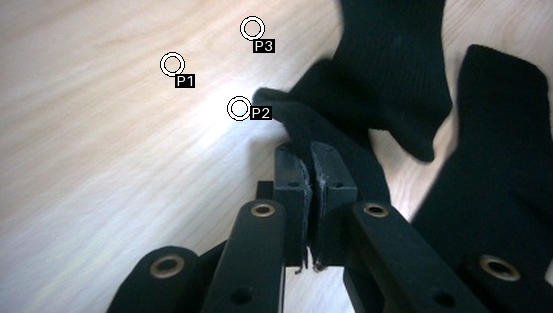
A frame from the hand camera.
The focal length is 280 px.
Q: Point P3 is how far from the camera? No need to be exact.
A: approx. 22 centimeters
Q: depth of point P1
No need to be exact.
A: approx. 19 centimeters
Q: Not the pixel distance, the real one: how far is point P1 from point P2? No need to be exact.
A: approx. 6 centimeters
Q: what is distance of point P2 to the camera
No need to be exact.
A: approx. 18 centimeters
